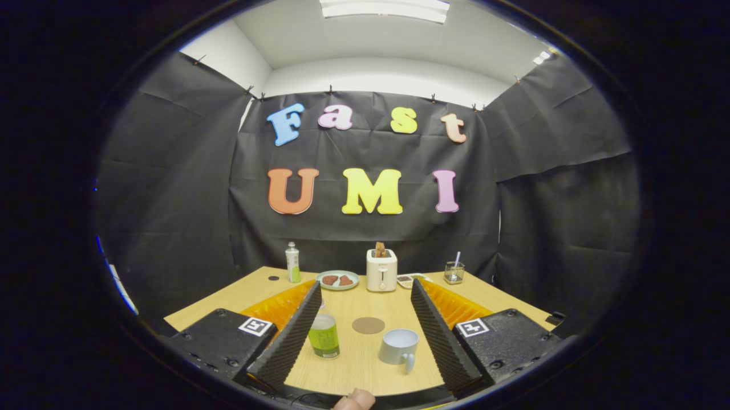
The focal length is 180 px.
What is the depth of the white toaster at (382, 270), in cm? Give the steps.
Actual span: about 11.6 cm
Edge pixels: (366, 270), (396, 270)
Span in the image = 396 - 366 = 30 px
Distance = focal length * actual span / span in the image = 180 * 11.6 / 30 = 69.6 cm
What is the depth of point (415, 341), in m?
0.259
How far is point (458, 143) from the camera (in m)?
1.110
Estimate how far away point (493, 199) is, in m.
1.070
